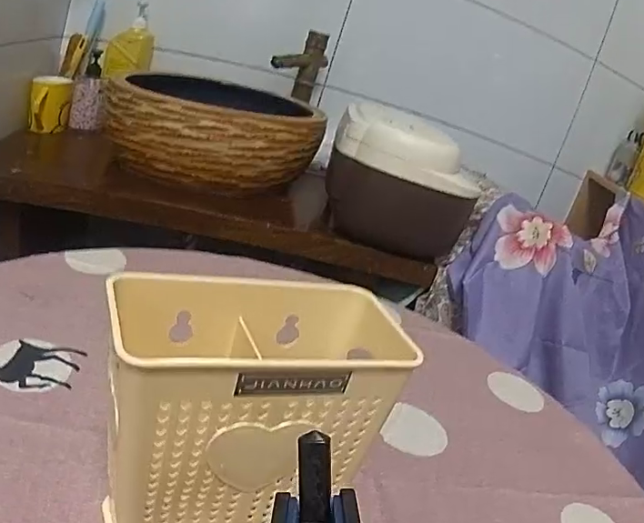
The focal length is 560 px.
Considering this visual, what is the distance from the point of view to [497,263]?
0.86 metres

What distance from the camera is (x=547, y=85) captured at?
121.5cm

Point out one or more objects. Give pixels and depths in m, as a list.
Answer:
- woven basin (215,128): 0.780 m
- cream plastic utensil holder (255,418): 0.235 m

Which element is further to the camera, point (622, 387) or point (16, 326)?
point (622, 387)

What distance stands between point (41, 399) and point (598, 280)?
2.902 ft

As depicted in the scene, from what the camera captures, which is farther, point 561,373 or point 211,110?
point 561,373

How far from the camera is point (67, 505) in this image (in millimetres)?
290

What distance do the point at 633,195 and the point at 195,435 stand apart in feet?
3.92

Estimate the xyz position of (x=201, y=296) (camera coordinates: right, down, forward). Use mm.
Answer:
(-60, 16, 274)

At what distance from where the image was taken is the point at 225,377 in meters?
0.22

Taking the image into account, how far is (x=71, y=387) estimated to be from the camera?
386mm

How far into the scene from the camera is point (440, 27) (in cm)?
114.8

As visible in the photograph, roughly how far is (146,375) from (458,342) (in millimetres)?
500

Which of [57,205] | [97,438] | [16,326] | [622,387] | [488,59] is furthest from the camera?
[488,59]

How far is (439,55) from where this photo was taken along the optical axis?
1.18m

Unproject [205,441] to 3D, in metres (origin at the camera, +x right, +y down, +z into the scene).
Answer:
(-0.051, 0.077, 0.230)

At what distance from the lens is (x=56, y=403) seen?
366 mm

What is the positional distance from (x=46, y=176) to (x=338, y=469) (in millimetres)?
705
